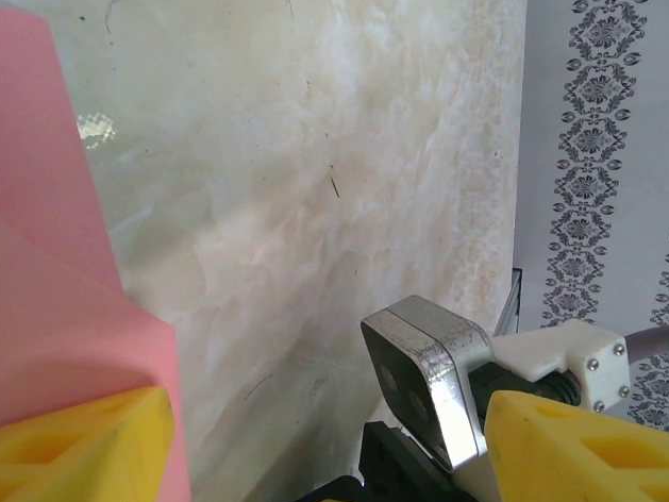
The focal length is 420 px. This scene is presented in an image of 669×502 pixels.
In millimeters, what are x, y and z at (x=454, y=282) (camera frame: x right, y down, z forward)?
(92, 24, 323)

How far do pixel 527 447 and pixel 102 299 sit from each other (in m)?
0.09

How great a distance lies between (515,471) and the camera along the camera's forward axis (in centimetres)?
8.1

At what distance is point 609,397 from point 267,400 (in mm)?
99

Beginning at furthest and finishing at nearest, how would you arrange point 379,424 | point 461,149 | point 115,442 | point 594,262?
point 594,262 > point 461,149 > point 379,424 > point 115,442

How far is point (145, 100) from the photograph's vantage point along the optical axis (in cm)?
8.9

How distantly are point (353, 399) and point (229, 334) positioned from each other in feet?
0.32

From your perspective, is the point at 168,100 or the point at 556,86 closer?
the point at 168,100

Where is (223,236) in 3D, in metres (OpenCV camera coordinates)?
(-0.030, -0.004, 0.114)

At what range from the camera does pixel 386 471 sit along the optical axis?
5.71 inches

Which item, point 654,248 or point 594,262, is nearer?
point 654,248

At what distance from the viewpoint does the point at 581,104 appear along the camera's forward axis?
49.6 cm

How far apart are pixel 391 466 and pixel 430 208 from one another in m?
0.15

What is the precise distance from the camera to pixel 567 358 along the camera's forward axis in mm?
101

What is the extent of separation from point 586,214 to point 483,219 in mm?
259

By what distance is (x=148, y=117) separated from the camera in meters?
0.09

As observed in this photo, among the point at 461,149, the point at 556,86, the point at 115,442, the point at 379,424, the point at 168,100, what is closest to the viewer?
the point at 115,442

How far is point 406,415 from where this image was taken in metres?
0.12

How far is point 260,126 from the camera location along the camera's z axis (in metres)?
0.12

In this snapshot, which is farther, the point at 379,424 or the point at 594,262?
the point at 594,262

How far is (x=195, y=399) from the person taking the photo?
0.368 ft

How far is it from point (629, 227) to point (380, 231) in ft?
1.59

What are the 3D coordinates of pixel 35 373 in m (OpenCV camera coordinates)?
(-0.056, 0.023, 0.077)
